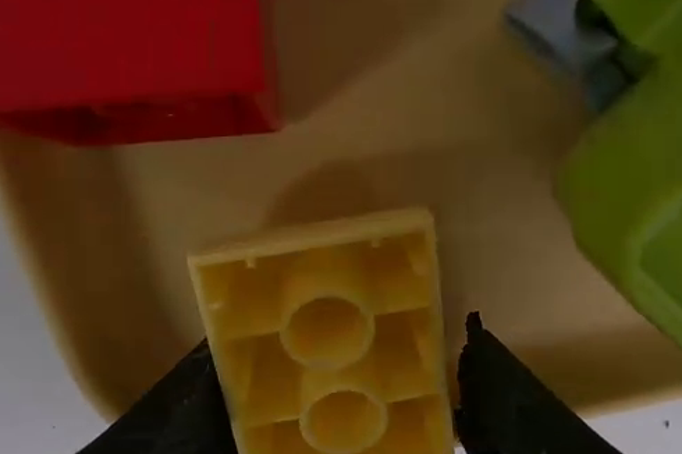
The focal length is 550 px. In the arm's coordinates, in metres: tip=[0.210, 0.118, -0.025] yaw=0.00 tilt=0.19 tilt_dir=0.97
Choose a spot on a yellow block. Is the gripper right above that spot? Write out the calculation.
Yellow block: pixel (249, 382)
Going straight down, the gripper lands at: (345, 361)
Error right in the image ≈ -0.016 m
Error up in the image ≈ 0.007 m (as if seen from straight overhead; perspective puts the point's pixel below the landing spot)
Image right, in the arm's axes = (cos(yaw), sin(yaw)) = (cos(0.00), sin(0.00)) = (1.000, 0.000)
Image up, in the arm's axes = (-sin(yaw), cos(yaw)) = (0.000, 1.000)
Move = error right * image right + error up * image up = -0.016 * (1.000, 0.000) + 0.007 * (0.000, 1.000) = (-0.016, 0.007) m
Target = tip + move = (0.210, 0.118) + (-0.016, 0.007) = (0.194, 0.125) m
Distance to move = sqrt((-0.016)^2 + 0.007^2) = 0.017 m
Lined up (within 0.02 m)? 0.017 < 0.02, so yes
